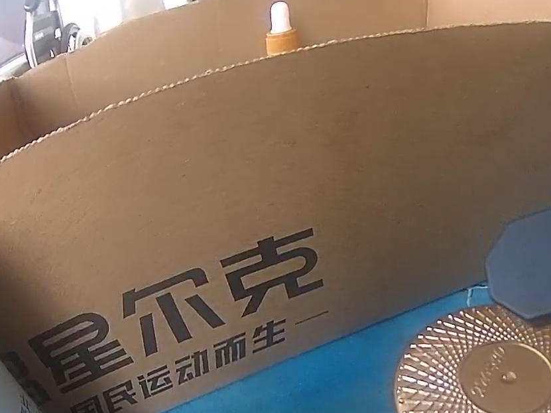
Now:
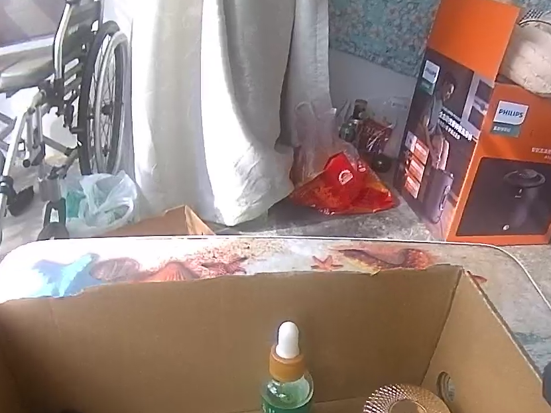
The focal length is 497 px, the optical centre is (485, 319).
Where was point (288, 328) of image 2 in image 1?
[278, 9]
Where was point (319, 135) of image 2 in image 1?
hidden
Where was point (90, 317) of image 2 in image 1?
[101, 64]
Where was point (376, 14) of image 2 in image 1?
out of view
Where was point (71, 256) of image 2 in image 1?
hidden
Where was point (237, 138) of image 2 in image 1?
hidden
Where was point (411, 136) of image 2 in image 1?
hidden
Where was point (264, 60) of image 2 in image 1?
out of view
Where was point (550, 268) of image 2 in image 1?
out of view
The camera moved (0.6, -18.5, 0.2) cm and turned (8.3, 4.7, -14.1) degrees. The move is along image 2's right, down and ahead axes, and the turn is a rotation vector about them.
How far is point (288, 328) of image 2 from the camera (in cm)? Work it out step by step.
Same point in image 1: (278, 9)
Lens distortion: too large to triangulate
Depth by eye ≈ 25.5 cm
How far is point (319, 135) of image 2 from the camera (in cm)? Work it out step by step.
Same point in image 1: hidden, so can't triangulate
Depth by eye ≈ 137.3 cm
